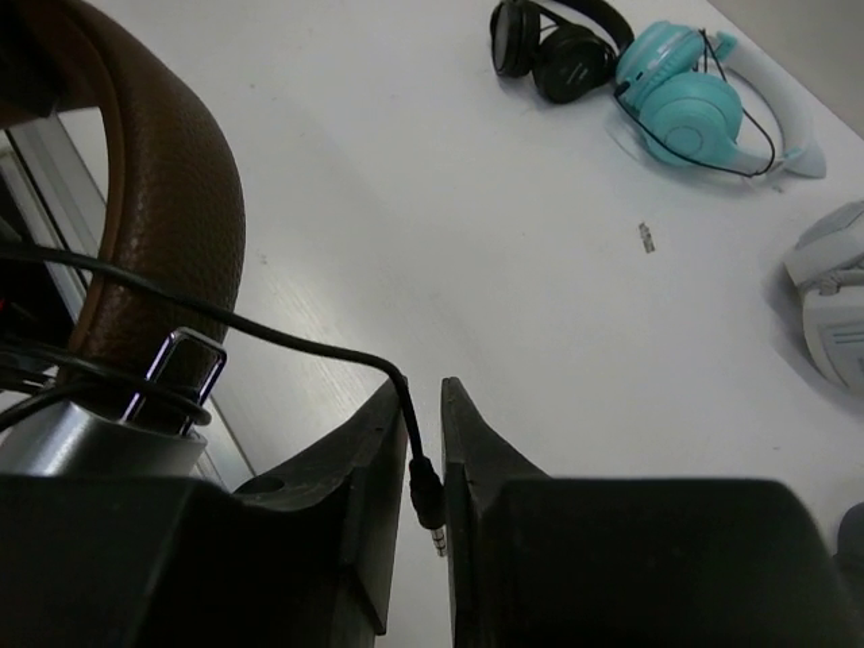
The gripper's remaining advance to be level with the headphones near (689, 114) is 35.7 centimeters.
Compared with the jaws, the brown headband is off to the left.
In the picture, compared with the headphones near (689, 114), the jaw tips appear lower.
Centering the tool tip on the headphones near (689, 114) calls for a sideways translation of 21.9 centimeters to the right.
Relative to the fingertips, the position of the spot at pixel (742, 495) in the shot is lower.
